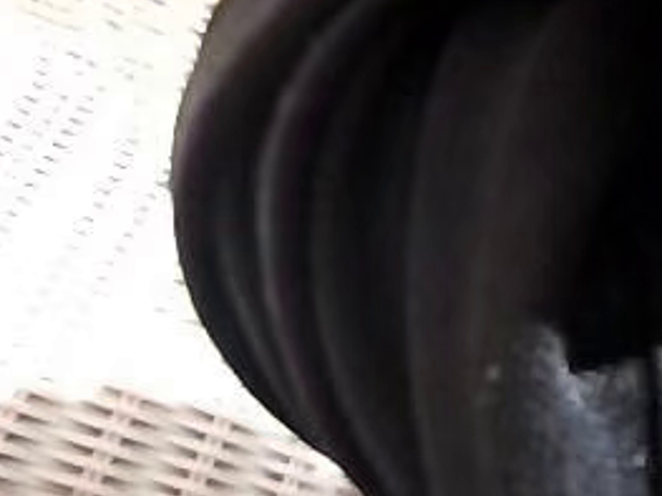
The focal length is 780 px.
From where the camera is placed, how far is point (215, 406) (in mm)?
260

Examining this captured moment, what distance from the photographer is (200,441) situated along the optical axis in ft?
0.84

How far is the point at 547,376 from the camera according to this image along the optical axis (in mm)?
60

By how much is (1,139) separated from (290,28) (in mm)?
212

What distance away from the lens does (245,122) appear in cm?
8.8

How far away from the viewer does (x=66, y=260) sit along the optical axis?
0.873 ft

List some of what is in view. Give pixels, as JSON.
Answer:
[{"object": "ribbed cover", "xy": [368, 242]}]

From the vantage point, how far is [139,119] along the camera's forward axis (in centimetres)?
28.6

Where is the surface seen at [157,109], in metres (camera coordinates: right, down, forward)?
(-0.056, -0.047, 0.288)

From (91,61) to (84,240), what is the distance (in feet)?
0.20

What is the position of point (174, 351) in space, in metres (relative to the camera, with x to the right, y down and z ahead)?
(-0.047, 0.032, 0.264)

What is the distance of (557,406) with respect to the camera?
0.195ft

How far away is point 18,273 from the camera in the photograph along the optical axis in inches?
10.30
